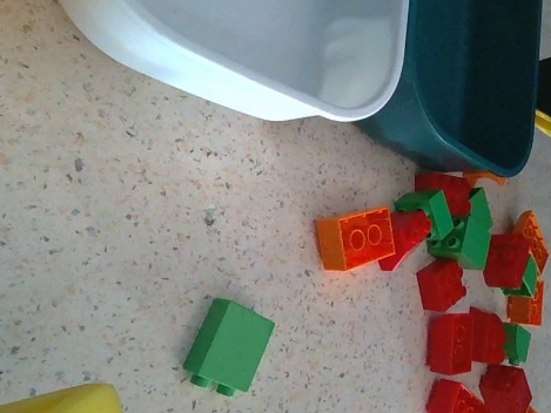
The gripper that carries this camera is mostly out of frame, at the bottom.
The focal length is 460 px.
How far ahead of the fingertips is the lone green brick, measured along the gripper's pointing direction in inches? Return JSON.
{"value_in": 4.2}
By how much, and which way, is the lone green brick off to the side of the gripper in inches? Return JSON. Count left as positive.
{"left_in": 2.3}
